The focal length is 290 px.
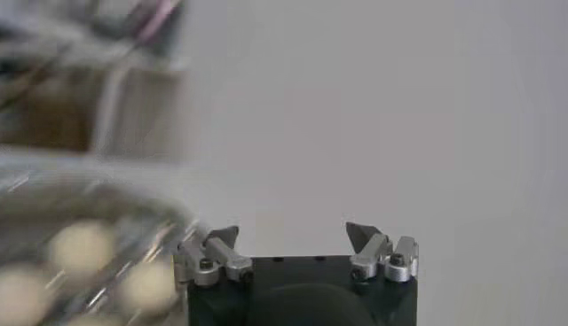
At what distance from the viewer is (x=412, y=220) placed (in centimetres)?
44.1

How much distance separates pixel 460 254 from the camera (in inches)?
15.63

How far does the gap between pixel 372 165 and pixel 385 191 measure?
50 millimetres

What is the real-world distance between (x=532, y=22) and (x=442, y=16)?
11.3cm

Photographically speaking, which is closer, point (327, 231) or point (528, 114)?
point (528, 114)

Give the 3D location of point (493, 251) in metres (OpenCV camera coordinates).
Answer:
(0.271, 0.109, 0.378)

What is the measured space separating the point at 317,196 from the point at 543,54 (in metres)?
0.39

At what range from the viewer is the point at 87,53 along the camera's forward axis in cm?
96.3

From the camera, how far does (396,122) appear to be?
18.80 inches

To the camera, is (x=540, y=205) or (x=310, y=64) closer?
(x=540, y=205)

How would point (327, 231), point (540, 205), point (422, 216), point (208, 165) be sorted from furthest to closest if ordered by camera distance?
point (208, 165), point (327, 231), point (422, 216), point (540, 205)

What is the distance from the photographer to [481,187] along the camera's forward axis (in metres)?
0.40

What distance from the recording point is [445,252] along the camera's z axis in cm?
40.7

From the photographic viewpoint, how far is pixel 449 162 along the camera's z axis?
0.42 meters

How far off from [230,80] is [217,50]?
13.0 cm

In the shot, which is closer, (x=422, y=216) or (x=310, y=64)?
(x=422, y=216)

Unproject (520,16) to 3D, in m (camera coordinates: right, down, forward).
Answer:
(0.319, -0.207, 0.394)

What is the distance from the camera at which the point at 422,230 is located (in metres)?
0.43

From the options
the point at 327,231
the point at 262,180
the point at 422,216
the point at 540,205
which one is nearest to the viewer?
the point at 540,205

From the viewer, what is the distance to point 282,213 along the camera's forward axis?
0.64m

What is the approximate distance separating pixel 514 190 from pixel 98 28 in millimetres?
1234

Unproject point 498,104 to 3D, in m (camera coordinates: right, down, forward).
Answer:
(0.288, -0.086, 0.392)

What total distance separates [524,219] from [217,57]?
81.8 centimetres
